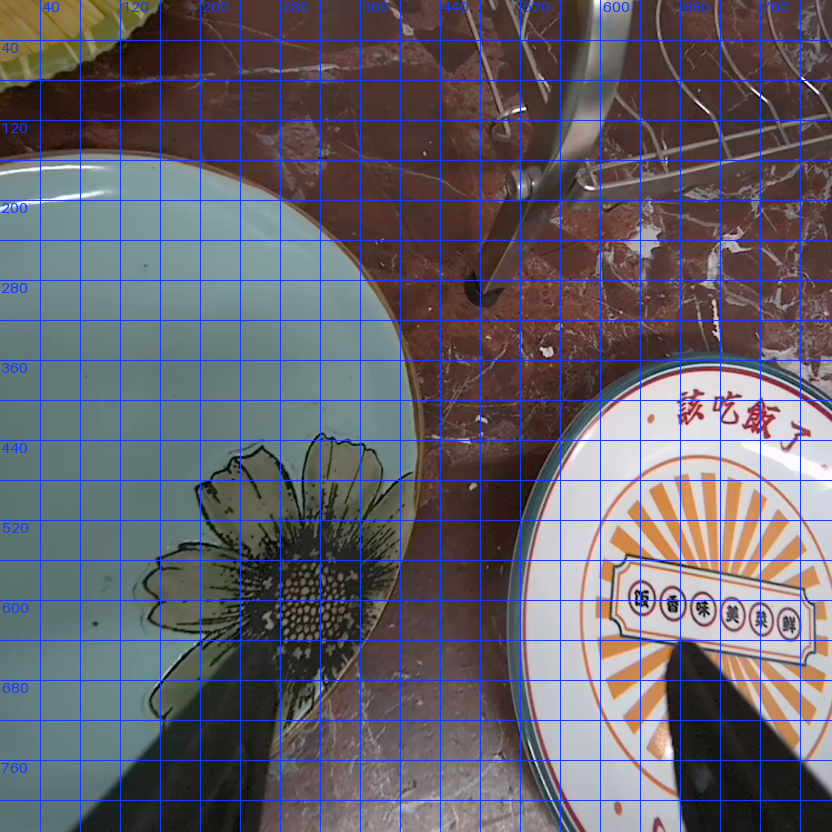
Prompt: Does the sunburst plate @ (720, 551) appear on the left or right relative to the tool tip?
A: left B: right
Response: B

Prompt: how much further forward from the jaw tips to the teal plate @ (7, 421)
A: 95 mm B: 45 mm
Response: A

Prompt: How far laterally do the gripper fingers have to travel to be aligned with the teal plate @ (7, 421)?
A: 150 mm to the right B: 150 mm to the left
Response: B

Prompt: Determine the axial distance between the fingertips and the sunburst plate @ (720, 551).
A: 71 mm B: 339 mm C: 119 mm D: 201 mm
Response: C

